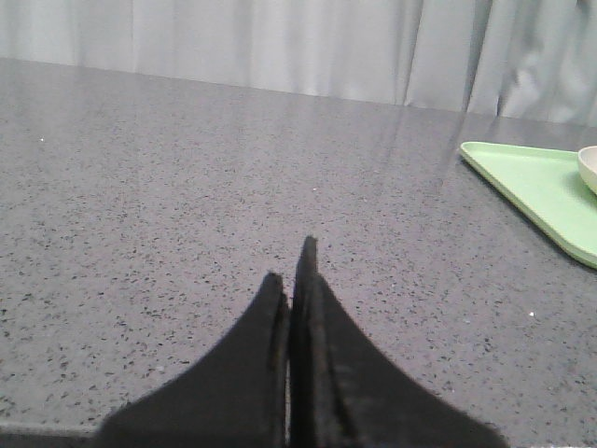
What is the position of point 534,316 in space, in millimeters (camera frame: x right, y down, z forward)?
(136, 66, 267)

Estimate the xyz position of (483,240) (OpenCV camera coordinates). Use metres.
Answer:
(0.140, 0.028, 0.349)

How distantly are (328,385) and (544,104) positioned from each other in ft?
2.82

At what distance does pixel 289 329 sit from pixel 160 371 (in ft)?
0.36

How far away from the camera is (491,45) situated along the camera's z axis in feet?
2.43

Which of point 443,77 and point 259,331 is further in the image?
point 443,77

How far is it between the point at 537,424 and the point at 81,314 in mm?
213

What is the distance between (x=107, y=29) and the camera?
70.7cm

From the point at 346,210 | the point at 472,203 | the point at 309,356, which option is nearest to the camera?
the point at 309,356

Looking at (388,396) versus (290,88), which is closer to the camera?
(388,396)

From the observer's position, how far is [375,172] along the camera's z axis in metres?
0.46

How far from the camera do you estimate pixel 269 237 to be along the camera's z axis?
31.2cm

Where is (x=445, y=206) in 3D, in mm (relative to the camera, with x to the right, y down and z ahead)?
(127, 3, 398)

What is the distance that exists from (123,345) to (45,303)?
2.02 inches

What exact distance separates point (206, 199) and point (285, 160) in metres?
0.12

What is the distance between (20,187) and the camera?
13.26 inches

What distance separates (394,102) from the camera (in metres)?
0.78

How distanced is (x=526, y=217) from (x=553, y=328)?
0.16 meters

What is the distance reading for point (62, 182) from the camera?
1.153 ft

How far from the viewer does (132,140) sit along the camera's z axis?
45.4 cm

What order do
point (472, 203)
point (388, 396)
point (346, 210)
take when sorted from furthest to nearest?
point (472, 203) → point (346, 210) → point (388, 396)

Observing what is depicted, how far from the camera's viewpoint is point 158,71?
73.8 cm

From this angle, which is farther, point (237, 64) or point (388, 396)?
point (237, 64)
